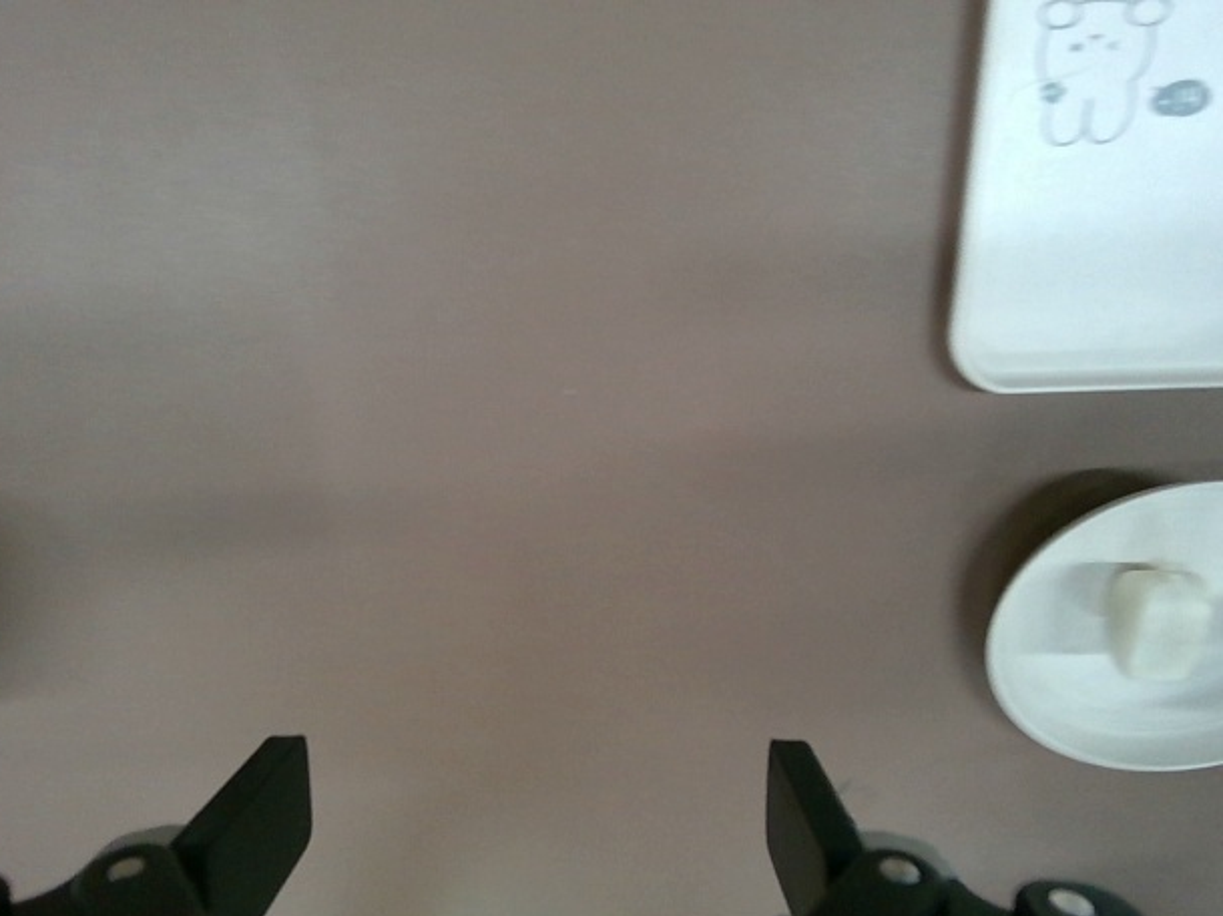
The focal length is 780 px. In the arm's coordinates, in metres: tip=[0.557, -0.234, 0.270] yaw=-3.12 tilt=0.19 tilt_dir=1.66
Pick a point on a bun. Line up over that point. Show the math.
Bun: at (1159, 621)
Where the gripper would land: (560, 465)
Gap right in the image ~ 0.325 m
Gap up in the image ~ -0.087 m
Image right, in the arm's axes = (cos(yaw), sin(yaw)) = (cos(-3.12), sin(-3.12)) = (-1.000, -0.022)
Image up, in the arm's axes = (-sin(yaw), cos(yaw)) = (0.022, -1.000)
Move = gap right * image right + gap up * image up = 0.325 * (-1.000, -0.022) + (-0.087) * (0.022, -1.000) = (-0.327, 0.080) m
Target = tip + move = (0.557, -0.234) + (-0.327, 0.080) = (0.230, -0.154) m
Distance to move = sqrt((-0.327)**2 + 0.080**2) = 0.337 m
Lined up to begin with (within 0.02 m)? 0.337 >= 0.02, so no
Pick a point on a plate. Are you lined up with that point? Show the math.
Plate: at (1065, 641)
Where the gripper would land: (560, 465)
Gap right in the image ~ 0.299 m
Gap up in the image ~ -0.116 m
Image right, in the arm's axes = (cos(yaw), sin(yaw)) = (cos(-3.12), sin(-3.12)) = (-1.000, -0.022)
Image up, in the arm's axes = (-sin(yaw), cos(yaw)) = (0.022, -1.000)
Move = gap right * image right + gap up * image up = 0.299 * (-1.000, -0.022) + (-0.116) * (0.022, -1.000) = (-0.302, 0.109) m
Target = tip + move = (0.557, -0.234) + (-0.302, 0.109) = (0.255, -0.125) m
Distance to move = sqrt((-0.302)**2 + 0.109**2) = 0.321 m
Lined up (within 0.02 m)? 0.321 >= 0.02, so no
